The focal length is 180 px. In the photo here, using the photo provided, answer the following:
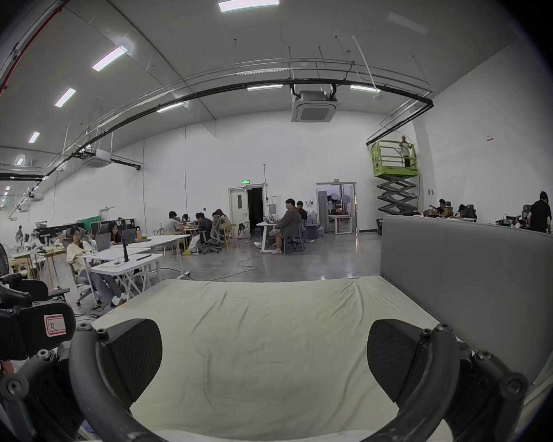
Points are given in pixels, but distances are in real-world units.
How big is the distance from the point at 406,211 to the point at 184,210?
8826 millimetres

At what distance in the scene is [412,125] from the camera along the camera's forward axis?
5.552 meters

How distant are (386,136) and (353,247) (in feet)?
18.087

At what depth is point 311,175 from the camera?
279.98 inches

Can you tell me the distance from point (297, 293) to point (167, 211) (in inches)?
313.90

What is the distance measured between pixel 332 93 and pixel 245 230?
560.1 centimetres

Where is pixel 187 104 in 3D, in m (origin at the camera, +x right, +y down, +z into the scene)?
(-2.701, -3.698, 4.610)

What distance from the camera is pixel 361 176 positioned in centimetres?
702.7

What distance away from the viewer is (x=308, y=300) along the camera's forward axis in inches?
43.34

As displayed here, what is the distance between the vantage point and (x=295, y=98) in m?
3.433

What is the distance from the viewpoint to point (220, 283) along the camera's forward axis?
1448mm

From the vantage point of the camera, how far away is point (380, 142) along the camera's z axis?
6.425 meters

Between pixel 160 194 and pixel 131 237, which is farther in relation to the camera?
pixel 160 194

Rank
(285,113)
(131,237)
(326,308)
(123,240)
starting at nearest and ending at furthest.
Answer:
(326,308)
(123,240)
(131,237)
(285,113)

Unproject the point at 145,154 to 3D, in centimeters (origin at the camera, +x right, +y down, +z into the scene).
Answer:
(-636.9, -341.1, 719.1)

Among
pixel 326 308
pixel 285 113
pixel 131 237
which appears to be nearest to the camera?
pixel 326 308

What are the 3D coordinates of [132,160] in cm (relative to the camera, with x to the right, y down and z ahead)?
(-669.8, -296.1, 665.3)

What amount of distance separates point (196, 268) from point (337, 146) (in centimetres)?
676.6

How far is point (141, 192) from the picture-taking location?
730.4cm

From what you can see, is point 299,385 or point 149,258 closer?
point 299,385

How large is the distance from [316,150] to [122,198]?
9710 mm

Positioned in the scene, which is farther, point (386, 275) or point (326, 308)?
point (386, 275)

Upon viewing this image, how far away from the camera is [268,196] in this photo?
7192 millimetres
